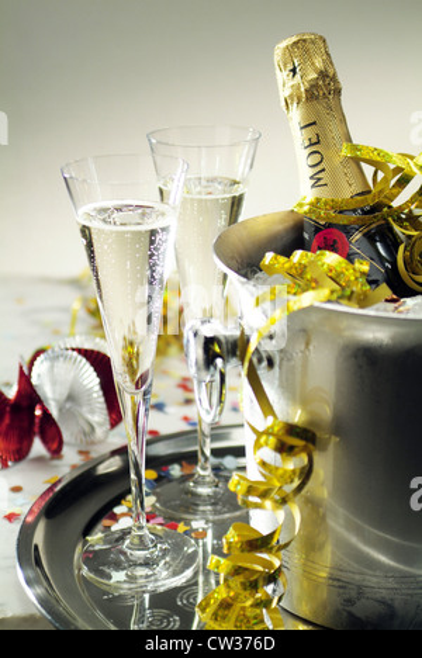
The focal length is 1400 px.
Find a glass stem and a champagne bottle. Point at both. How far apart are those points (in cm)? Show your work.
Glass stem: pixel (137, 460), depth ≈ 76.9 cm
Champagne bottle: pixel (328, 163), depth ≈ 78.5 cm
Gap in the image plane ≈ 19.6 cm
Depth gap = 78.5 − 76.9 = 1.6 cm
Straight-line distance = √(gap in the image plane² + depth gap²) = √(19.6² + 1.6²) = 19.7 cm
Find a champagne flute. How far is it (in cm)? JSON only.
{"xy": [130, 340], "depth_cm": 72.6}
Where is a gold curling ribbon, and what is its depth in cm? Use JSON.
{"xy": [284, 442], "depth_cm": 66.1}
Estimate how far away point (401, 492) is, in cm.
65.0
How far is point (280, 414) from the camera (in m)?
0.67
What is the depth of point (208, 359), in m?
0.68
